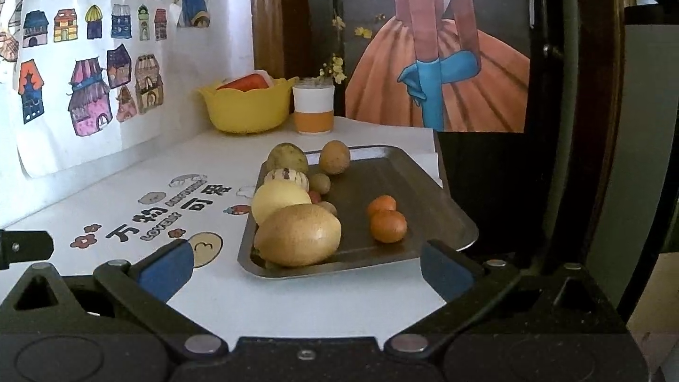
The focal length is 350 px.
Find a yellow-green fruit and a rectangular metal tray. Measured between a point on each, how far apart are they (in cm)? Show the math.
Yellow-green fruit: at (275, 195), depth ~ 31.5 cm
Rectangular metal tray: at (379, 170), depth ~ 48.0 cm
Offset across the image ~ 13.0 cm
Depth offset = 48.0 - 31.5 = 16.5 cm
Straight-line distance = sqrt(offset across the image**2 + depth offset**2) = sqrt(13.0**2 + 16.5**2) = 21.0 cm
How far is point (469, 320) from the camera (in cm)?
6.1
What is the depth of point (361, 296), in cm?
24.3
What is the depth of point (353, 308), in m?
0.23
